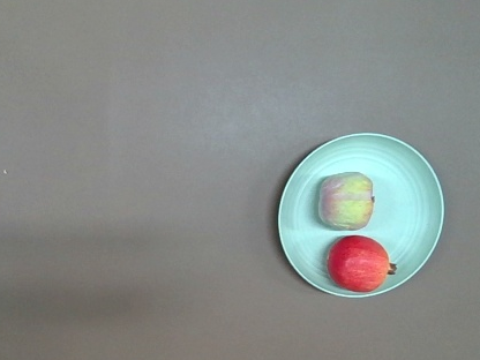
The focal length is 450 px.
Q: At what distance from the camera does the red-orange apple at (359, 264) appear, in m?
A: Approximately 0.577 metres
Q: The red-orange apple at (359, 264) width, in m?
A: Approximately 0.078 metres
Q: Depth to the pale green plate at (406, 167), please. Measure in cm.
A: Approximately 61.4 centimetres
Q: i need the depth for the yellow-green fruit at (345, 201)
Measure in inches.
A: Approximately 21.9 inches
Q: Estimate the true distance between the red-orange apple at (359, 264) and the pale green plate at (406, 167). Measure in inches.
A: Approximately 6.3 inches
